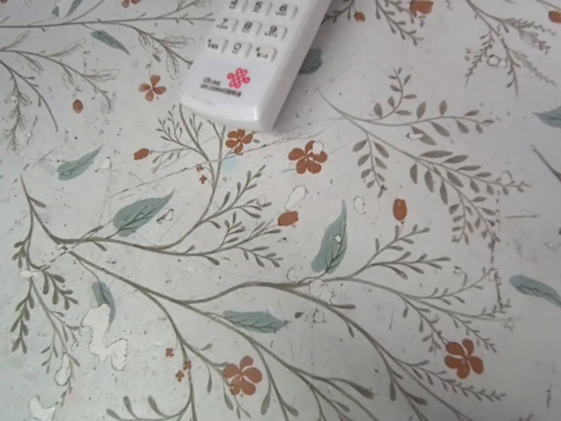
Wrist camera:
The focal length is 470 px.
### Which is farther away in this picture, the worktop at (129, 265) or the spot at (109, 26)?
The more distant is the spot at (109, 26).

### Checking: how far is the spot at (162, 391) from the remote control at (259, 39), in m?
Just about 0.15 metres.

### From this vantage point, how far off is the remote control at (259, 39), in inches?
Close to 9 inches.

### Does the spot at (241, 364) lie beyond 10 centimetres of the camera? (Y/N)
Y

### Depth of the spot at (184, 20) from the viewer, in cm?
Approximately 27 centimetres.

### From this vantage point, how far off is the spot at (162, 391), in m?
The camera is 0.20 metres from the spot at (162, 391).

